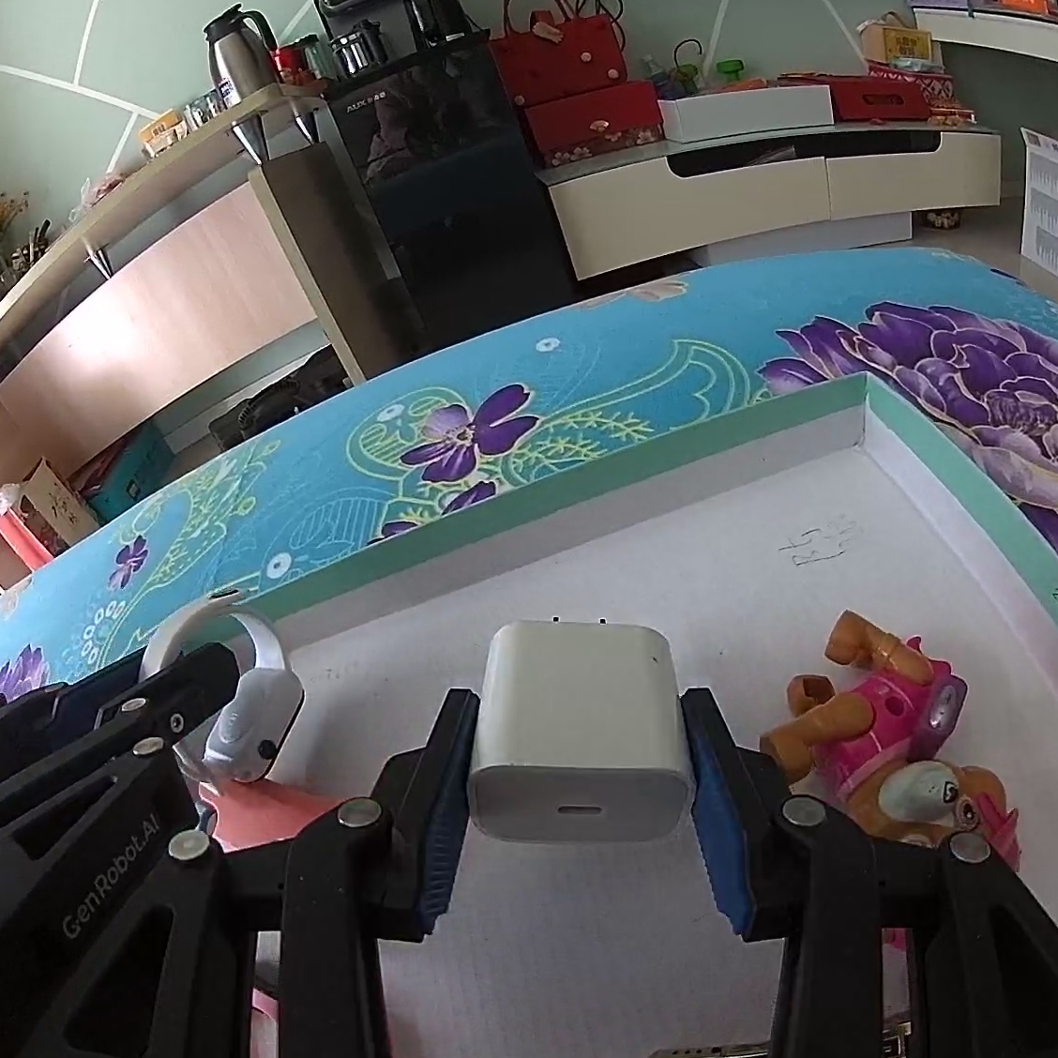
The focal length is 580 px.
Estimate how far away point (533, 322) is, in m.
0.311
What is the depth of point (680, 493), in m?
0.192
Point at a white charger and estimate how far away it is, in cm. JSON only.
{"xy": [578, 752], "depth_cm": 9.6}
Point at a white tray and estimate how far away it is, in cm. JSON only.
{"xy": [567, 963], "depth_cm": 11.2}
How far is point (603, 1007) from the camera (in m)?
0.102
